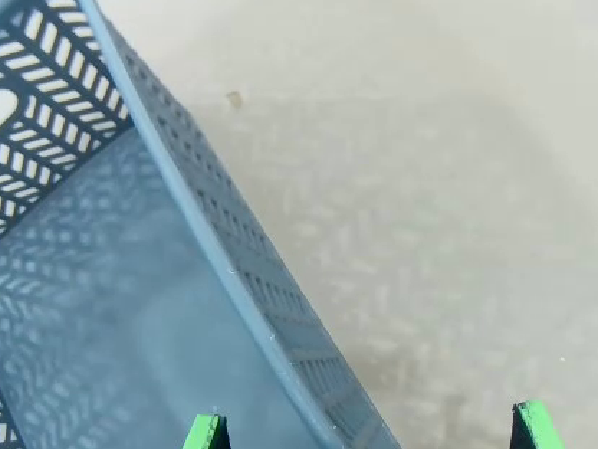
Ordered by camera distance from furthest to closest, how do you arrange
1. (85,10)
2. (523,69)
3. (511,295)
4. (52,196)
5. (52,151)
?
(52,196), (52,151), (523,69), (511,295), (85,10)

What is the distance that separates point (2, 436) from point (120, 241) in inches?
5.70

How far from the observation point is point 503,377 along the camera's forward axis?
0.739 feet

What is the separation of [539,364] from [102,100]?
263mm

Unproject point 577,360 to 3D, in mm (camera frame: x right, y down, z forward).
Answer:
(132, 64, 218)

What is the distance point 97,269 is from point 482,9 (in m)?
0.26

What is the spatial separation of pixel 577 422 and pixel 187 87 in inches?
10.99

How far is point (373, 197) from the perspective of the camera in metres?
0.26

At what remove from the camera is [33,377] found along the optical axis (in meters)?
0.28

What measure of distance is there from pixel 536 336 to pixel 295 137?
0.16 m

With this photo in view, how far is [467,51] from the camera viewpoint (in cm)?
26.2

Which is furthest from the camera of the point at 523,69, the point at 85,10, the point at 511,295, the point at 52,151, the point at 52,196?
the point at 52,196

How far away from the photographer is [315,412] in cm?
12.1

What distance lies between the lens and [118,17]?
328 millimetres

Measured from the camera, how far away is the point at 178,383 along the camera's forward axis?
262 mm

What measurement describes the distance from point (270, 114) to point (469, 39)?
0.12m

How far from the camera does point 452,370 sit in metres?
0.23

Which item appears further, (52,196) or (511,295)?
(52,196)

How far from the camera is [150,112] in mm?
155

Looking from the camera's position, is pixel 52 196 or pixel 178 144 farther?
pixel 52 196

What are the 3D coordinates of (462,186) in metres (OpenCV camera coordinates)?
(0.080, -0.019, 0.248)

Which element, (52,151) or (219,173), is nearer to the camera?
(219,173)

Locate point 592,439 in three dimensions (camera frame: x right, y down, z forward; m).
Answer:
(0.140, 0.103, 0.207)
